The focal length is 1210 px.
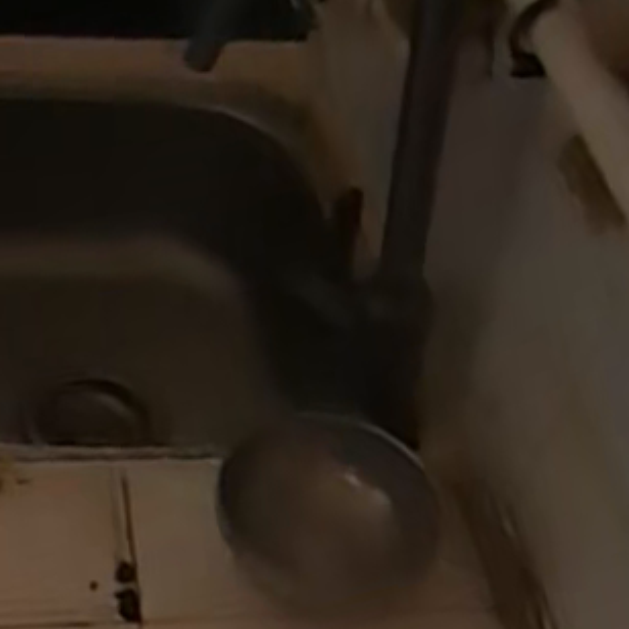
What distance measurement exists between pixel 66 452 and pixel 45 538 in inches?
2.89

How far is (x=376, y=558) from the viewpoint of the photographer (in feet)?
1.963

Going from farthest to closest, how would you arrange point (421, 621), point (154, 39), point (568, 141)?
1. point (154, 39)
2. point (421, 621)
3. point (568, 141)

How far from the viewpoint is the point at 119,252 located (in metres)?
0.980

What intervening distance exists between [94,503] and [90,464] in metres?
0.037

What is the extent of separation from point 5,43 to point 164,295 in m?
0.233

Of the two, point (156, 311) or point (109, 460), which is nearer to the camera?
point (109, 460)

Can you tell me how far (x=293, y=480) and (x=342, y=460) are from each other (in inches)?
1.05

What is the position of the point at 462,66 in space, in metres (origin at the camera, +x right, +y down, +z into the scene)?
(0.080, -0.136, 0.687)

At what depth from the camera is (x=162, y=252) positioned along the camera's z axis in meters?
0.984

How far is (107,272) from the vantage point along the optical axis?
97.9 centimetres

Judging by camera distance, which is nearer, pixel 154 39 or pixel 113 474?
pixel 113 474

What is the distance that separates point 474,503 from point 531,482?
0.046m

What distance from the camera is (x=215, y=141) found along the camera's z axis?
971mm

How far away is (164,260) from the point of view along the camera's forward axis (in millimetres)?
984

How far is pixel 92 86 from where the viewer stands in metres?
0.945

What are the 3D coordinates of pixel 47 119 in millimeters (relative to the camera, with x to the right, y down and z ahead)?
(-210, -154, 942)

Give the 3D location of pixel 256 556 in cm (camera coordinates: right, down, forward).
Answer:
(-2.9, 12.1, 60.2)

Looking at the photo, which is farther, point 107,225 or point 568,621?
point 107,225

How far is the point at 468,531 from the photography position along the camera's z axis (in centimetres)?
65.3

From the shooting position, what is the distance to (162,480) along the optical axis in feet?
2.071

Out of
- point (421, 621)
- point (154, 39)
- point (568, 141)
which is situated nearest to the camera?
point (568, 141)

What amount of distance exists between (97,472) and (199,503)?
62mm
